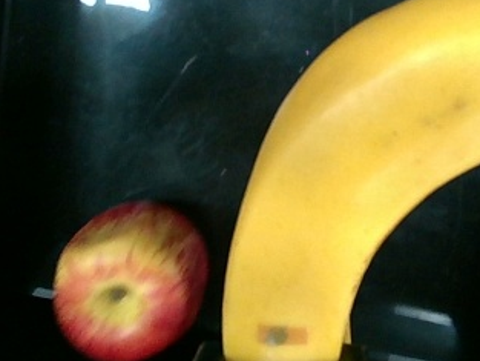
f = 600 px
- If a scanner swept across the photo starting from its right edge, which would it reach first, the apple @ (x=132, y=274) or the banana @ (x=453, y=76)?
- the banana
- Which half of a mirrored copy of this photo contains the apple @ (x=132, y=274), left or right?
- right
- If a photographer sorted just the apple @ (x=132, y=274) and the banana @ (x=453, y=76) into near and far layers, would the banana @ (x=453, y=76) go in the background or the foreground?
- the foreground
